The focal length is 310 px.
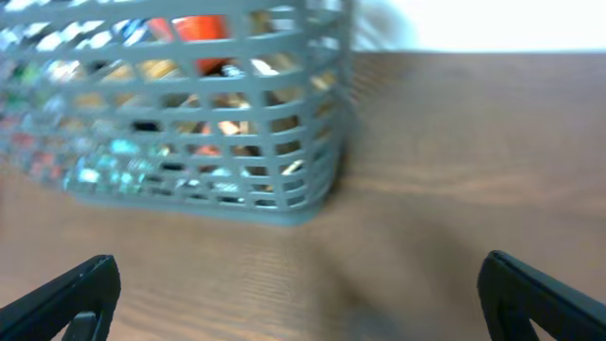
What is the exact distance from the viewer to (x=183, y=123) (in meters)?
0.222

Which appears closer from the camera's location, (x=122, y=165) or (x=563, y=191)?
(x=122, y=165)

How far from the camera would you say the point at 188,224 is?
337 millimetres

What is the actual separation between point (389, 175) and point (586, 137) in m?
0.239

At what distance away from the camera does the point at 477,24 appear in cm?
51.8

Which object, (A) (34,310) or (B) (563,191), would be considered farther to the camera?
(B) (563,191)

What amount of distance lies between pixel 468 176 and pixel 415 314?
0.172 meters

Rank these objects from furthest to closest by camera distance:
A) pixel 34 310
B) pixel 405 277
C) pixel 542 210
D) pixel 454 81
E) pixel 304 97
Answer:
pixel 454 81 → pixel 542 210 → pixel 405 277 → pixel 304 97 → pixel 34 310

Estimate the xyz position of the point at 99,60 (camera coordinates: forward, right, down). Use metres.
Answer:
(0.182, -0.120, -0.065)

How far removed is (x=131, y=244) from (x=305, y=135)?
0.238m

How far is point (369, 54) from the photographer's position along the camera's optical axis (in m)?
0.576

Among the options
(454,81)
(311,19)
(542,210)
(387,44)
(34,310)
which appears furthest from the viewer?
(387,44)

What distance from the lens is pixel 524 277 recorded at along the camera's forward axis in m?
0.077

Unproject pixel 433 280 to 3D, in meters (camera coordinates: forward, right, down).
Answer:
(0.262, 0.114, 0.096)

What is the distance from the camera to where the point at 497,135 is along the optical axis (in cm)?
37.9

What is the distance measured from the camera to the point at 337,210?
0.328m

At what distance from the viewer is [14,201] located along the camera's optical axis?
0.396 meters

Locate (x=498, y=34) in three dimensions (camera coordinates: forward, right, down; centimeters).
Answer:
(52.3, 34.1, -23.2)

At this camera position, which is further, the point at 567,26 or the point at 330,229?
the point at 567,26

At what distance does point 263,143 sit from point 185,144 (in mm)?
62

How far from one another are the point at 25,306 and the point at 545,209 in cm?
37.9

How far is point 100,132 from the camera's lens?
0.788ft

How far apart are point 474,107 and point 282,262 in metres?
0.341
